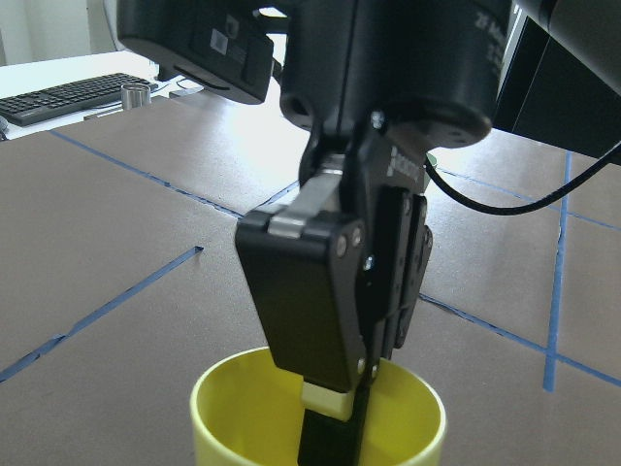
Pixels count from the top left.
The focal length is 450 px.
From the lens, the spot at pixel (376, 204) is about 0.154 metres away.
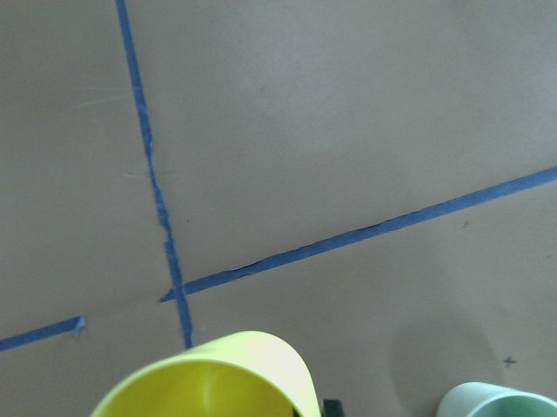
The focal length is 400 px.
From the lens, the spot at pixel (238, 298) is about 0.336 metres away.
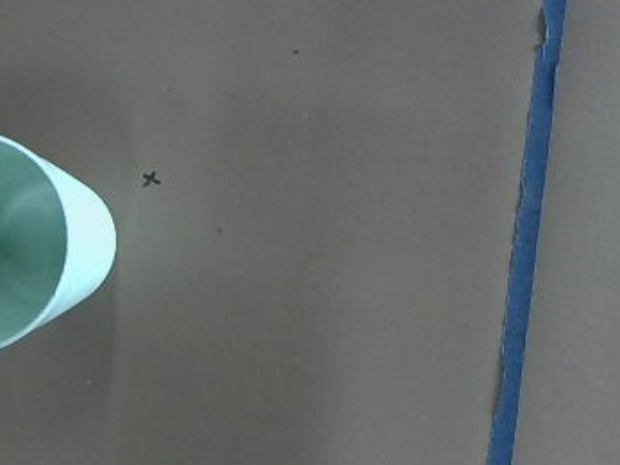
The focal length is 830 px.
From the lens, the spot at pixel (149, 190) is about 0.364 metres away.
